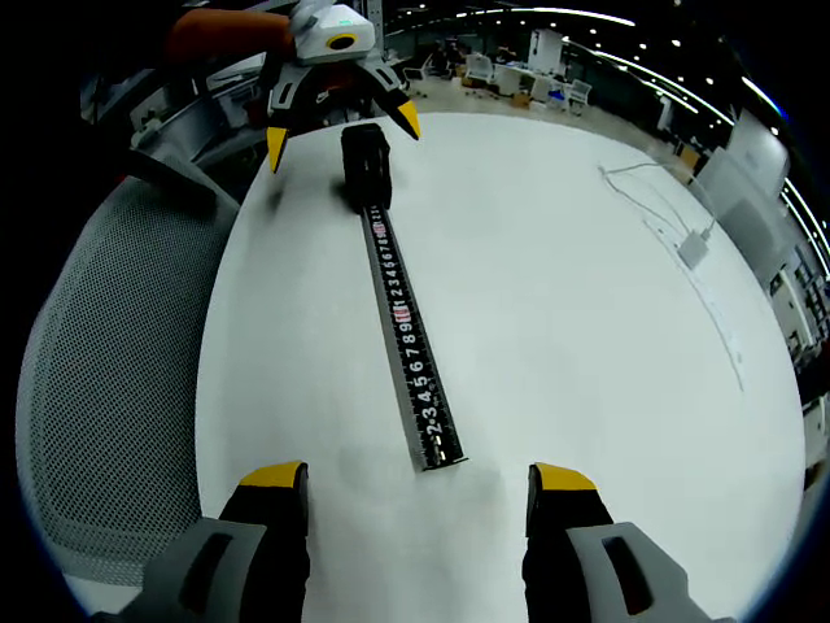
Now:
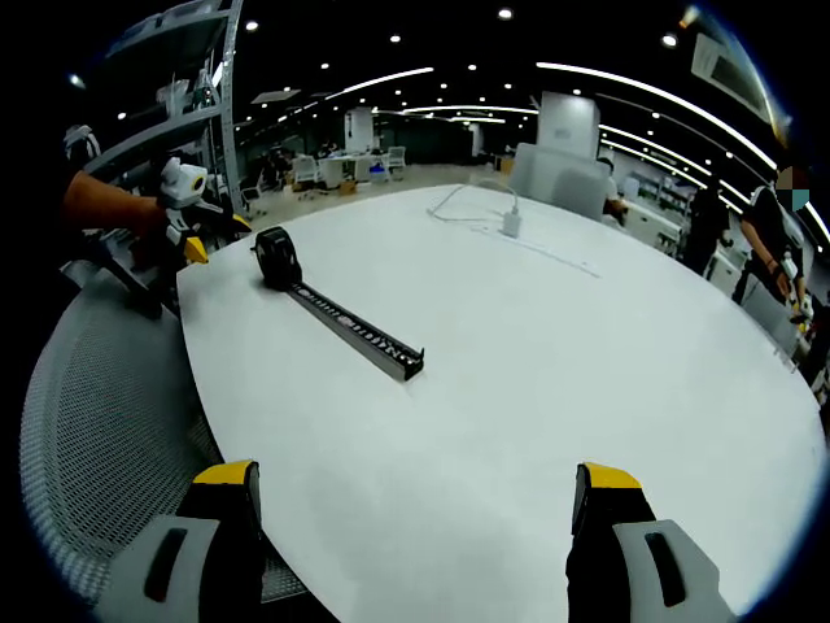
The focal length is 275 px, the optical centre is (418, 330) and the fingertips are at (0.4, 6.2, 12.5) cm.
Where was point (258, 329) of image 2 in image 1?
[307, 253]
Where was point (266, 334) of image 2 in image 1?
[311, 265]
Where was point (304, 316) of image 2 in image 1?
[361, 259]
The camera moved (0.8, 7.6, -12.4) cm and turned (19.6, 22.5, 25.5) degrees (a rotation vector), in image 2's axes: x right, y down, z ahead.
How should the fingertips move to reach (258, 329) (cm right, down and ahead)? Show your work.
Same point in image 1: (307, 253)
Lens distortion: large, but it mostly cancels out here
Corrected for the turn = (307, 253) rotated by (-19.6, -22.5, -25.5) degrees = (143, 440)
Parallax in x = 143 − 258 = -115 px
Pixels from centre = 143 − 418 = -275 px
Depth = (focal length × move right − pixels from centre × move ahead) ÷ parallax = (275 × 0.8 − (-275) × (-12.4)) ÷ (-115) = (220 − 3410) ÷ (-115) = -3190 ÷ (-115) = 27.7 cm
Right of the camera ≈ -18.3 cm
Down from the camera ≈ -0.1 cm
From the fingertips = (right, down, depth) − fingertips = (-18.3, -0.1, 27.7) − (0.4, 6.2, 12.5) = (-18.7, -6.3, 15.2) cm
Is that point where the fingertips would close? no
